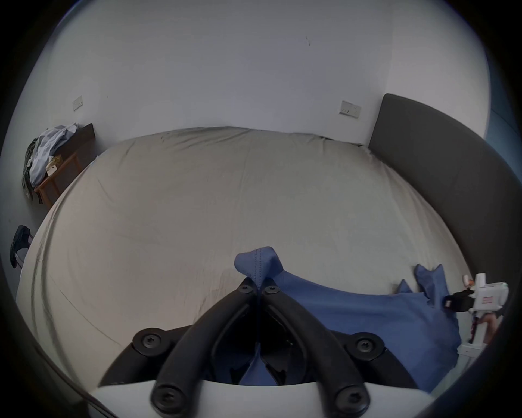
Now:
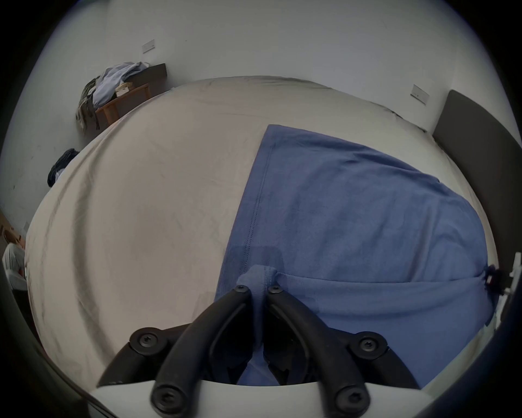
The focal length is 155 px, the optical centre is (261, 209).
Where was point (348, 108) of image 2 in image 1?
[256, 167]
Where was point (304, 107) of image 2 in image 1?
[195, 198]
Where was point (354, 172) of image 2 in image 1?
hidden
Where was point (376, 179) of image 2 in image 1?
hidden
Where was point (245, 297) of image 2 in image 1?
on the gripper
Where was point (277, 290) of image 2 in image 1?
on the gripper
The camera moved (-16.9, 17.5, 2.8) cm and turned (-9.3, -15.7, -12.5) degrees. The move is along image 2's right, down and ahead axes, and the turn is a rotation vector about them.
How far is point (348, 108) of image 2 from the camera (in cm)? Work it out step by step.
Same point in image 1: (256, 167)
Lens distortion: too large to triangulate
Estimated depth ≈ 44.5 cm
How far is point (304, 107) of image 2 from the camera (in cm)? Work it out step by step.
Same point in image 1: (195, 198)
Lens distortion: too large to triangulate
Estimated depth ≈ 37.2 cm
